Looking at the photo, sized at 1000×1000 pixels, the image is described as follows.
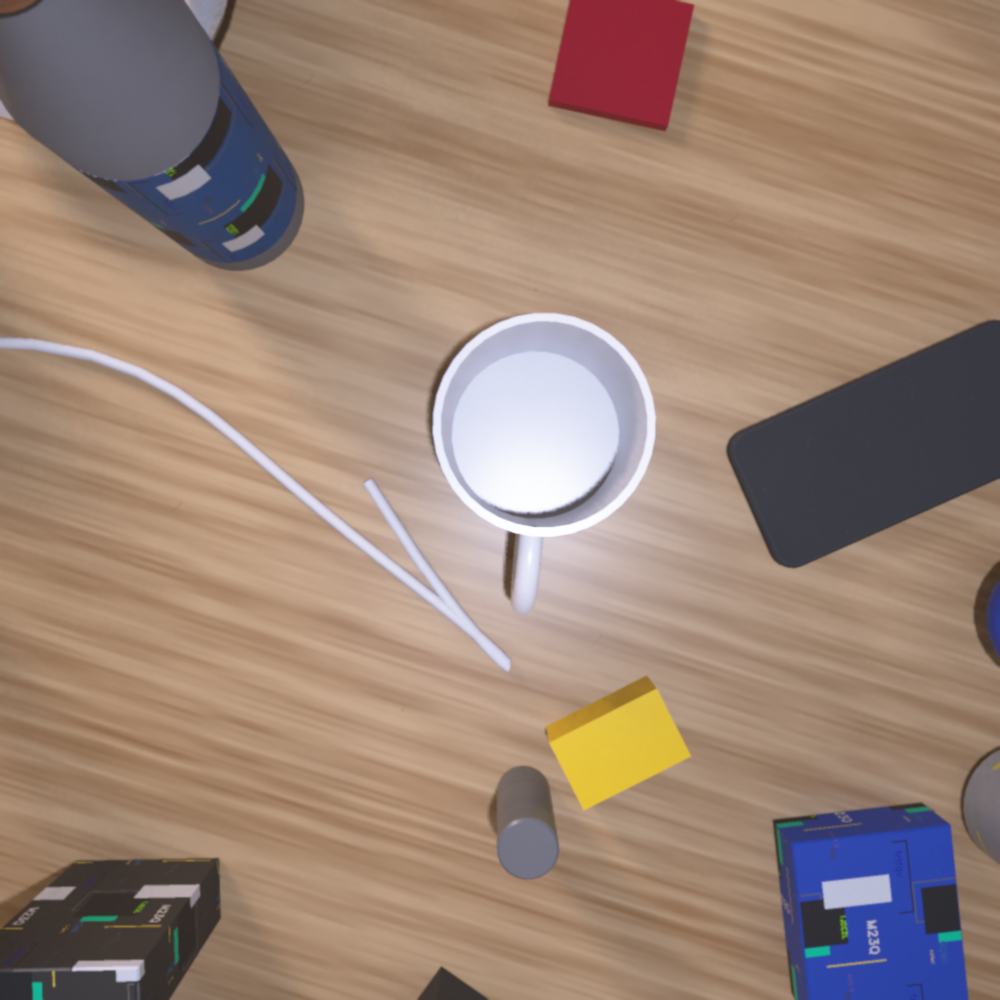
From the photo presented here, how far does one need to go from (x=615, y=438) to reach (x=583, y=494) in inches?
1.22

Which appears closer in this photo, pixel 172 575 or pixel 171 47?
pixel 171 47

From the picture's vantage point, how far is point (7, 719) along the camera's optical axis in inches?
15.44

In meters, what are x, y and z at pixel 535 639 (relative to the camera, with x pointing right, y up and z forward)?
(0.017, -0.068, 0.391)

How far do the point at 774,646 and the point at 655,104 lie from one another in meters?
0.27

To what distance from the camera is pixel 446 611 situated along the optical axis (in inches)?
15.17

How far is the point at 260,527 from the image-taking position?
0.39m

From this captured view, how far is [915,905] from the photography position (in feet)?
1.21

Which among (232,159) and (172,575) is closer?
(232,159)

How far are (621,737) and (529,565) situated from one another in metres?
0.10

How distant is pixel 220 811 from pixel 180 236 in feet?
0.88

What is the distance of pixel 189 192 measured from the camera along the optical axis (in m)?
0.29

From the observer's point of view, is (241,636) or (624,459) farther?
(241,636)

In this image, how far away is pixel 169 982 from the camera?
33.3cm

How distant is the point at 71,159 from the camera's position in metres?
0.26

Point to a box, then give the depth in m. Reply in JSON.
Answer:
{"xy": [871, 905], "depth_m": 0.368}

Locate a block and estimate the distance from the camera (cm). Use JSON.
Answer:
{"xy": [616, 742], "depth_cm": 36.8}

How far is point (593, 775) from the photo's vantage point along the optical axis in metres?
0.37

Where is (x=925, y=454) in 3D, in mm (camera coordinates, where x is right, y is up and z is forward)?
(202, 22, 381)
